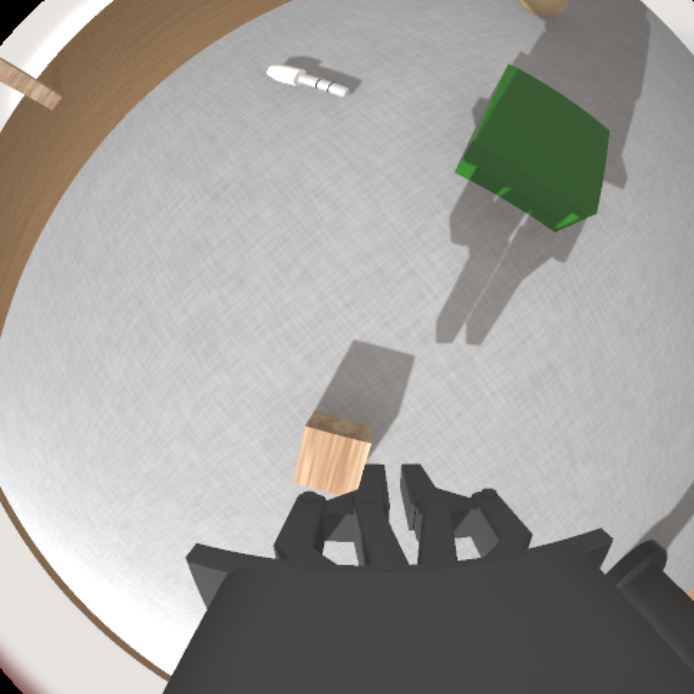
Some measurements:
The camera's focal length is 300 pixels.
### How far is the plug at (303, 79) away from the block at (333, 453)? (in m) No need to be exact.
0.18

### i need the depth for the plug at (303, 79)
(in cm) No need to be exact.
11

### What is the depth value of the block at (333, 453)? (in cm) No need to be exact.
11

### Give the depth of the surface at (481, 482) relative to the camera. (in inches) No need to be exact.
5

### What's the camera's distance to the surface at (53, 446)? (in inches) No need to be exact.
6

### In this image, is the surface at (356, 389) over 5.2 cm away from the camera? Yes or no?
yes

